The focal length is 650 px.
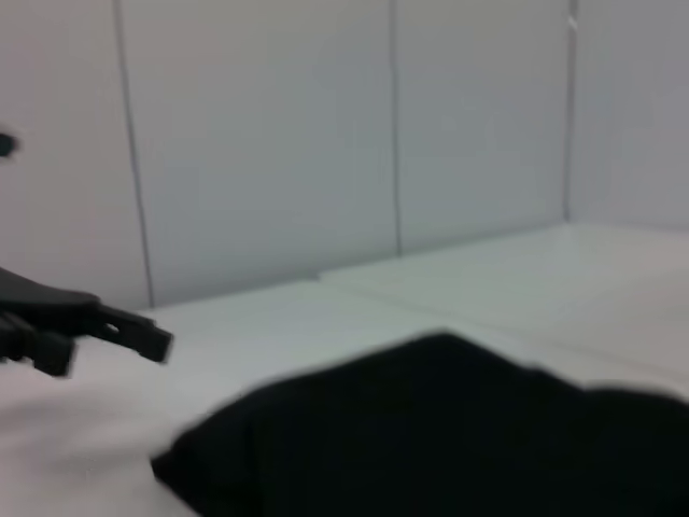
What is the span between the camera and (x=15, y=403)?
531mm

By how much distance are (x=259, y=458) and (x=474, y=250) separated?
738 mm

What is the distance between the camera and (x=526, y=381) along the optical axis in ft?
1.610

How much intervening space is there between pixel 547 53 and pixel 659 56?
0.182 m

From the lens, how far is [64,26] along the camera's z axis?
0.753 m

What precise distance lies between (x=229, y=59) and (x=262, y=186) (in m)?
0.172

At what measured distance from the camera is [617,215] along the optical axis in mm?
1192

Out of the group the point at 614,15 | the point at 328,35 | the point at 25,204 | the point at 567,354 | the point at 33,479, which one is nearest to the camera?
the point at 33,479

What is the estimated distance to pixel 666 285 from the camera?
0.774 metres

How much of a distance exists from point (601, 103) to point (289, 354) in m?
0.839

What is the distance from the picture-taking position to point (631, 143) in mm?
1142

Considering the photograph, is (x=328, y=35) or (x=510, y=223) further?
(x=510, y=223)

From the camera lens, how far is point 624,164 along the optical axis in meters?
1.159

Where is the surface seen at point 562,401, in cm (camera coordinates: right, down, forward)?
(14.5, 9.7, 45.2)

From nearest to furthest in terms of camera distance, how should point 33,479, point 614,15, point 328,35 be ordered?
point 33,479, point 328,35, point 614,15

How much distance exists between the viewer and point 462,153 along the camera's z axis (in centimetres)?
109.8

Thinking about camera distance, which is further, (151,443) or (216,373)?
(216,373)

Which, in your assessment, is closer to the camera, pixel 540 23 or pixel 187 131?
pixel 187 131

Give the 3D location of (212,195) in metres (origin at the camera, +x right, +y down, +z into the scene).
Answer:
(-0.186, -0.086, 0.876)

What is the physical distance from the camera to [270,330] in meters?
0.694

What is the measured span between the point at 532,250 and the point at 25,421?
0.775 meters

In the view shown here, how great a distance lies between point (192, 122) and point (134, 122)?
0.239 ft

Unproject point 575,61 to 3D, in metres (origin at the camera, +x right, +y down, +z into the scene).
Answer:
(0.407, -0.360, 1.196)
